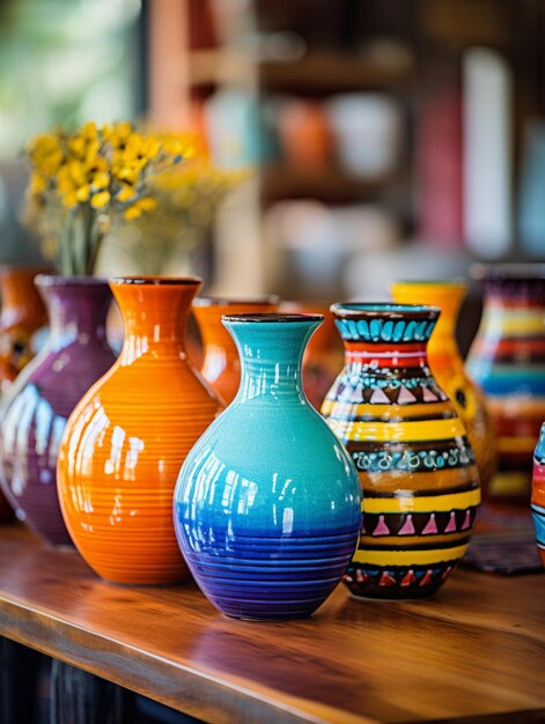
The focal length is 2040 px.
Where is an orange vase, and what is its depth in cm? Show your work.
Pixel: (135, 440)
Opposite edges: (112, 581), (163, 278)
Span in the image = sqrt((163 - 112)^2 + (581 - 278)^2) = 307 px
Actual span ≈ 24.1 cm
Distance = focal length * actual span / span in the image = 2040 * 24.1 / 307 = 160.1 cm
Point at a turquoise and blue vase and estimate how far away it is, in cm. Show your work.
Pixel: (269, 486)
Opposite edges: (266, 618), (273, 315)
Span in the image = sqrt((273 - 266)^2 + (618 - 315)^2) = 303 px
Actual span ≈ 21.9 cm
Distance = focal length * actual span / span in the image = 2040 * 21.9 / 303 = 147.4 cm
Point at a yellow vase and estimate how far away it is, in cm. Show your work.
Pixel: (455, 366)
Opposite edges: (425, 282), (485, 493)
Span in the image = sqrt((485 - 425)^2 + (493 - 282)^2) = 219 px
Actual span ≈ 19.3 cm
Distance = focal length * actual span / span in the image = 2040 * 19.3 / 219 = 179.8 cm
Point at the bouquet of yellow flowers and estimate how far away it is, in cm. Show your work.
Pixel: (94, 186)
Opposite edges: (39, 234), (166, 133)
Span in the image = sqrt((166 - 39)^2 + (234 - 133)^2) = 162 px
Actual span ≈ 14.5 cm
Distance = focal length * actual span / span in the image = 2040 * 14.5 / 162 = 182.6 cm
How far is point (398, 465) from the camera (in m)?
1.54
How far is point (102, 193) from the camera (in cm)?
179.9
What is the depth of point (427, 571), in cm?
154.6
